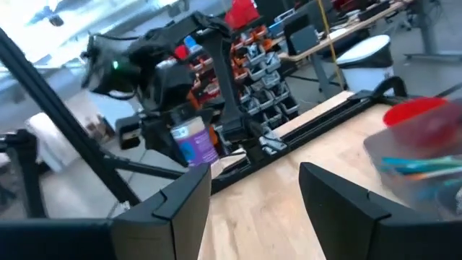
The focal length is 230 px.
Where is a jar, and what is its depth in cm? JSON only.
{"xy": [193, 142], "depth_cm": 33.2}
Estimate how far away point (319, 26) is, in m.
2.277
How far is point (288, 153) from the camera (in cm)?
65.1
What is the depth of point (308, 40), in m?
2.184
